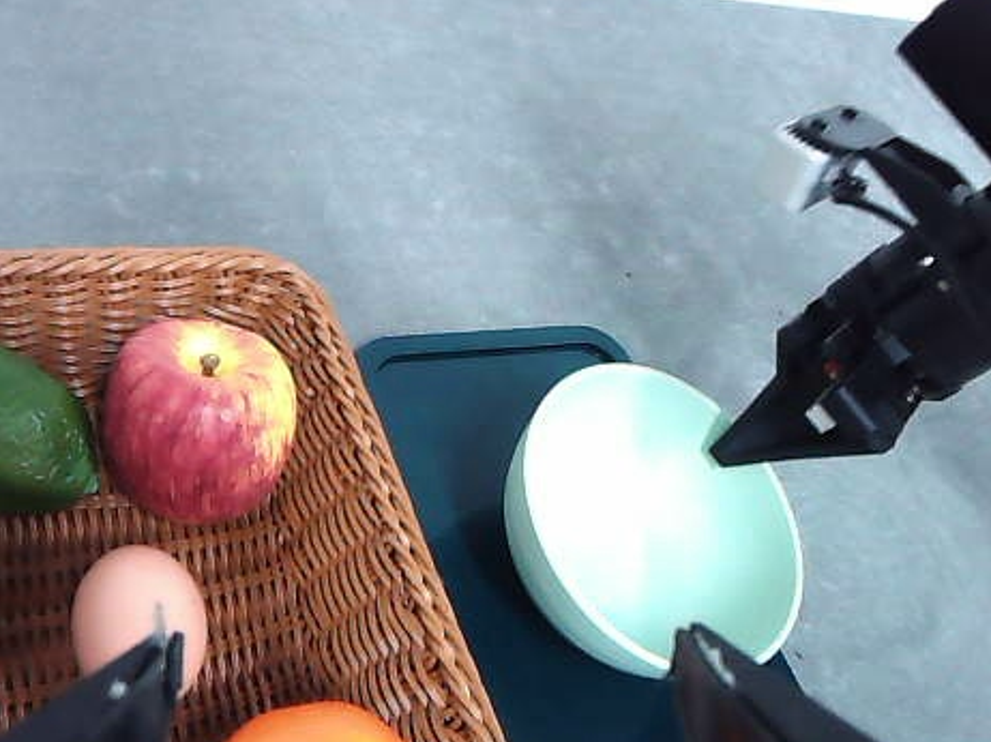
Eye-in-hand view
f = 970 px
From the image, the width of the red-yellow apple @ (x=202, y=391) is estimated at 67 mm.
